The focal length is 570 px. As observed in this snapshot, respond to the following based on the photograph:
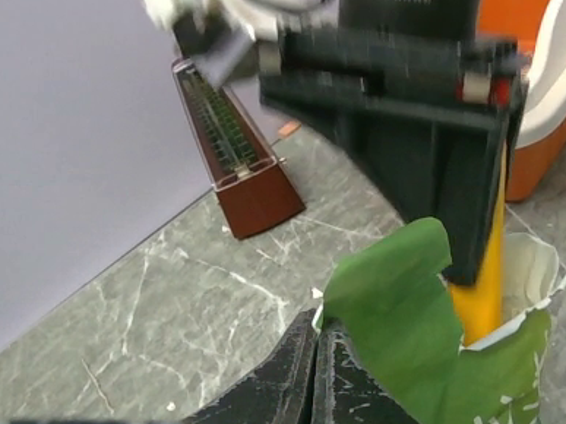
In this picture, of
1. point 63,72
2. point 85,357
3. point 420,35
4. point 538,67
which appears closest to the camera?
point 420,35

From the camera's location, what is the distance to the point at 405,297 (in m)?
0.173

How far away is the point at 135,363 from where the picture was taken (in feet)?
1.995

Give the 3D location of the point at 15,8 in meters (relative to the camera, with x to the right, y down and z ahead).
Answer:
(-0.278, -0.212, 0.649)

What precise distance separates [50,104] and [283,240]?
1.009 ft

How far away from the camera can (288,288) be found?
1.973ft

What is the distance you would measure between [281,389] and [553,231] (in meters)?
0.495

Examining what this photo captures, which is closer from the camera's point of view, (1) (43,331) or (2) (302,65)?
(2) (302,65)

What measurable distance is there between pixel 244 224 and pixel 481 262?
1.533ft

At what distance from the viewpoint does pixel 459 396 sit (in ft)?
0.618

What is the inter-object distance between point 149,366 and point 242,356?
106 mm

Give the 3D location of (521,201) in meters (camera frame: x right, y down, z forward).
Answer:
(0.242, -0.012, 0.563)

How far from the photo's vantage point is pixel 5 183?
694mm

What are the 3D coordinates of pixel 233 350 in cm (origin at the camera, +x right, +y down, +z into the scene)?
(-4.8, 13.7, 56.6)

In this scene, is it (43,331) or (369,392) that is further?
(43,331)

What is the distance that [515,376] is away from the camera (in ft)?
0.649

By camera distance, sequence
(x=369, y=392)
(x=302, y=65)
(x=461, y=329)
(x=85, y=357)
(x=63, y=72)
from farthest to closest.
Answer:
1. (x=63, y=72)
2. (x=85, y=357)
3. (x=302, y=65)
4. (x=461, y=329)
5. (x=369, y=392)

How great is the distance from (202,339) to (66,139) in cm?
30.3

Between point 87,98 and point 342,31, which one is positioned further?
point 87,98

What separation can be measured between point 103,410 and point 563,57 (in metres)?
0.554

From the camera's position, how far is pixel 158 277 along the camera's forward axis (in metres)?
0.710

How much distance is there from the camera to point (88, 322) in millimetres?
695

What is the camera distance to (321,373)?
100 millimetres
